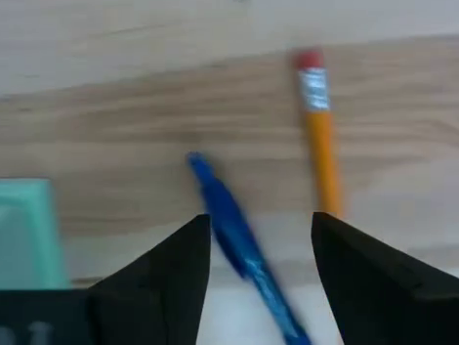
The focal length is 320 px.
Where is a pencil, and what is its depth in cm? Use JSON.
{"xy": [311, 65], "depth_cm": 10.9}
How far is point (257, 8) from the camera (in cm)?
10.2
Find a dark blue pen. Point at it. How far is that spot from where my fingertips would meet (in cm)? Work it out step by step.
Where the fingertips would meet: pixel (260, 227), depth ≈ 11.0 cm
Dark blue pen: pixel (230, 228), depth ≈ 12.5 cm
Forward = object depth - fingertip depth = 12.5 - 11.0 = 1.5 cm
Right of the fingertips ≈ -1.0 cm
Down from the fingertips ≈ 0.3 cm
Total distance = √(forward² + right² + down²) = √(1.5² + (-1.0)² + 0.3²) = 1.8 cm
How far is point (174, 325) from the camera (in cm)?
6.4
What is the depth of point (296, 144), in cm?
11.9
